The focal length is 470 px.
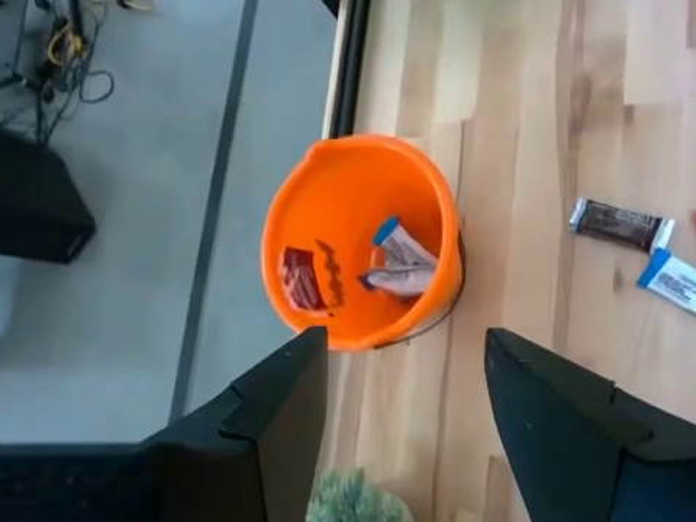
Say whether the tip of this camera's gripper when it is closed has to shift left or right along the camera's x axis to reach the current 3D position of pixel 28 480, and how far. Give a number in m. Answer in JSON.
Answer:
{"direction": "left", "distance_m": 0.038}

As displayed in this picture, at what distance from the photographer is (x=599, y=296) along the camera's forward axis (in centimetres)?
38.5

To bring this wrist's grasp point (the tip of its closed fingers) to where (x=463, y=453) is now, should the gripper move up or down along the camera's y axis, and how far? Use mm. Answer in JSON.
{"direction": "down", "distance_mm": 154}

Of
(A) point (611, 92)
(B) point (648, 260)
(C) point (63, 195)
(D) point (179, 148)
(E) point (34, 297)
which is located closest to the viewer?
(B) point (648, 260)

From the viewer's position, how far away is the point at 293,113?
1.699m

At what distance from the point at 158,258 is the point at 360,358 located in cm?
164.9

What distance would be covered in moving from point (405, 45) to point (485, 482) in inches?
17.86

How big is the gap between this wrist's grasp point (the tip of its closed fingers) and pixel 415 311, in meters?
0.217

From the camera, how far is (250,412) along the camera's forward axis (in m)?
0.066

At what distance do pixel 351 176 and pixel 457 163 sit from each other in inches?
4.85

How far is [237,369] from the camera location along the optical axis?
1.647 meters

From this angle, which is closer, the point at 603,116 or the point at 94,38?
the point at 603,116

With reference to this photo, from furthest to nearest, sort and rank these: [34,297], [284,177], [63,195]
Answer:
[34,297], [63,195], [284,177]

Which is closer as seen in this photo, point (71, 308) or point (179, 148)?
point (179, 148)

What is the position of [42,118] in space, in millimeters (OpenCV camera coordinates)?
(-1611, -754, 2523)

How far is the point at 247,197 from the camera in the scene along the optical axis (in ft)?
5.729

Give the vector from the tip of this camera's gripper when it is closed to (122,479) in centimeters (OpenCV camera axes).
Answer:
(-3.1, -0.4, -7.3)

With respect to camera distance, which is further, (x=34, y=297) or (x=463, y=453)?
(x=34, y=297)

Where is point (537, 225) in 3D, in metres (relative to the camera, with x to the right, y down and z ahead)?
(0.171, -0.032, 0.419)

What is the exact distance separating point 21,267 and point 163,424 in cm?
127.6

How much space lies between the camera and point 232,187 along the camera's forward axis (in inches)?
70.59

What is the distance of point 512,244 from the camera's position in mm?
428

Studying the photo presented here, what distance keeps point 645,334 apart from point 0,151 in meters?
2.501

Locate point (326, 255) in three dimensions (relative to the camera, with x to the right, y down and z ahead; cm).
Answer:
(-2.0, -0.5, 45.3)

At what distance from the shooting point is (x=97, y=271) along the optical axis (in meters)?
2.116

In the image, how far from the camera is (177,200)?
1.935 metres

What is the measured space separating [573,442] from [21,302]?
283.2 cm
